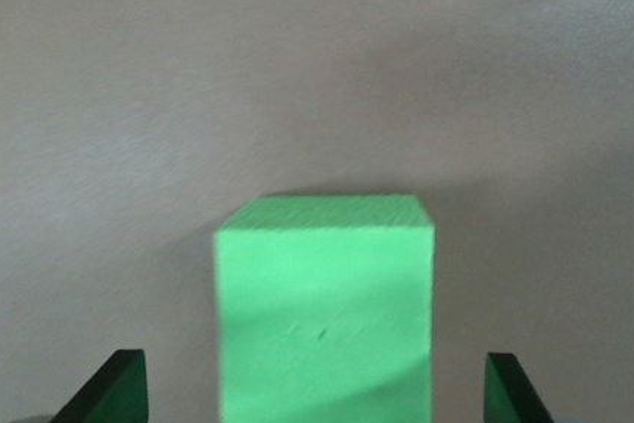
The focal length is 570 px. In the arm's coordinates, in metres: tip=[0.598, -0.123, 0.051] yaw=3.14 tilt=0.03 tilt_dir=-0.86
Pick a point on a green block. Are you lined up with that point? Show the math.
Green block: pixel (325, 317)
Spot straight below the gripper: (315, 384)
Offset right in the picture ≈ 0.003 m
Offset up in the picture ≈ 0.021 m
Picture right, in the arm's axes = (cos(yaw), sin(yaw)) = (cos(3.14), sin(3.14)) = (-1.000, 0.002)
Picture up, in the arm's axes = (-sin(yaw), cos(yaw)) = (-0.002, -1.000)
Move = offset right * picture right + offset up * picture up = 0.003 * (-1.000, 0.002) + 0.021 * (-0.002, -1.000) = (-0.003, -0.021) m
Goal = tip + move = (0.598, -0.123) + (-0.003, -0.021) = (0.595, -0.144) m
Length of the move = sqrt((-0.003)^2 + (-0.021)^2) = 0.021 m
Lined up (within 0.02 m)? 0.021 >= 0.02, so no
